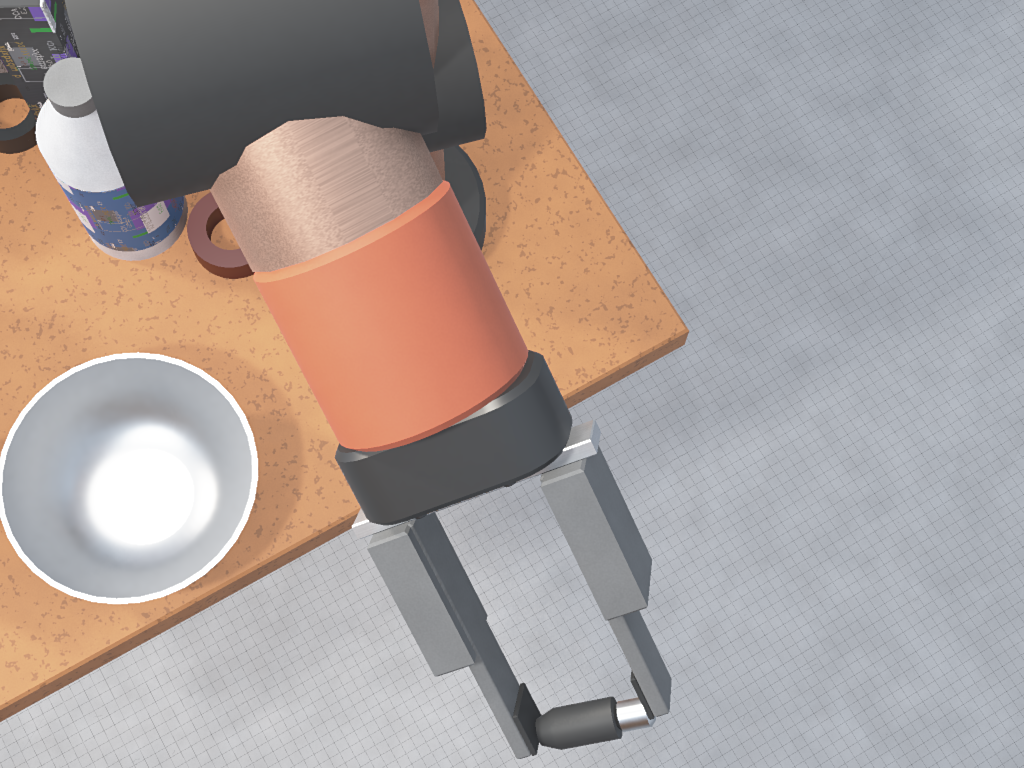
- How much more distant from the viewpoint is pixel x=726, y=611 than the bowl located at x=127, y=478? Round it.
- 36 inches more distance.
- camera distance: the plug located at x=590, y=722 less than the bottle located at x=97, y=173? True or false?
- True
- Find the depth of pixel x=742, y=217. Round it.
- Somewhere near 81 inches.
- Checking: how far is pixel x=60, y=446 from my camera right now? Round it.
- I'd say 38 inches.
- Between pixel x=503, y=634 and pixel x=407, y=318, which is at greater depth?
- My answer is pixel x=503, y=634.
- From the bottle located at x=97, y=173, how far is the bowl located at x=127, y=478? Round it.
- approx 7 inches
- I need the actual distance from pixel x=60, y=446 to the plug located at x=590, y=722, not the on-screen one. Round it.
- My estimate is 19 inches.
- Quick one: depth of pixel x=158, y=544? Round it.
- Depth: 38 inches.
